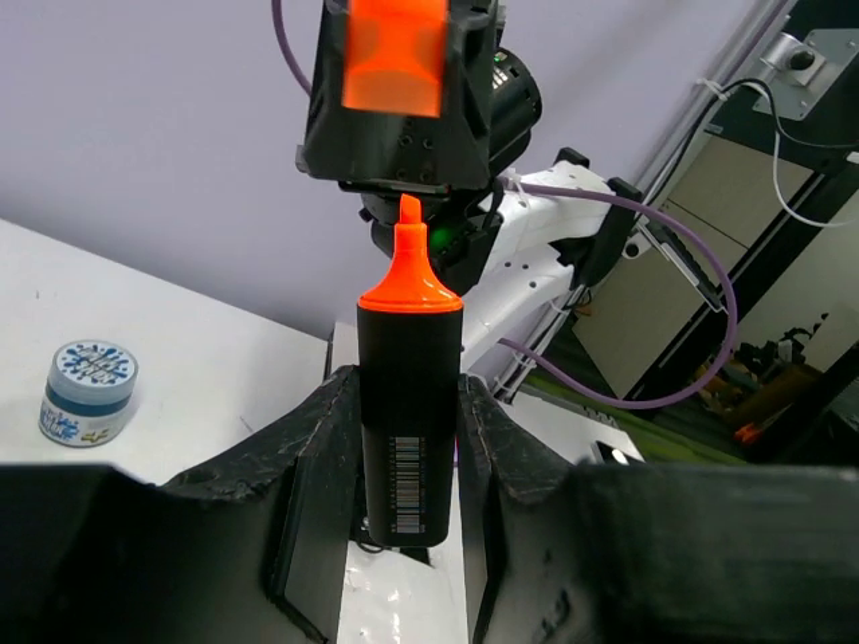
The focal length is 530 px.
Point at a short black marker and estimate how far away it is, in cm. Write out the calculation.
Pixel: (410, 417)
Opposite edges: (410, 196), (410, 548)
Size in the image = 548 - 196 = 352 px
True size ~ 10.1 cm
Distance from the camera = focal length * true size / size in the image = 530 * 10.1 / 352 = 15.2 cm
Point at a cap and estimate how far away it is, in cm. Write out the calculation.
Pixel: (392, 57)
Opposite edges: (345, 53), (445, 59)
Size in the image = sqrt((445 - 345)**2 + (59 - 53)**2) = 100 px
True size ~ 2.7 cm
Distance from the camera = focal length * true size / size in the image = 530 * 2.7 / 100 = 14.3 cm
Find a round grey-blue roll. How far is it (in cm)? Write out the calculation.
Pixel: (89, 392)
Opposite edges: (84, 447), (92, 340)
Size in the image = sqrt((92 - 84)**2 + (447 - 340)**2) = 107 px
True size ~ 9.2 cm
Distance from the camera = focal length * true size / size in the image = 530 * 9.2 / 107 = 45.6 cm
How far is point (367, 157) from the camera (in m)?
0.199
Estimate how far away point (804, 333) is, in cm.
387.0
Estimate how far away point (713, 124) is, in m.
0.763
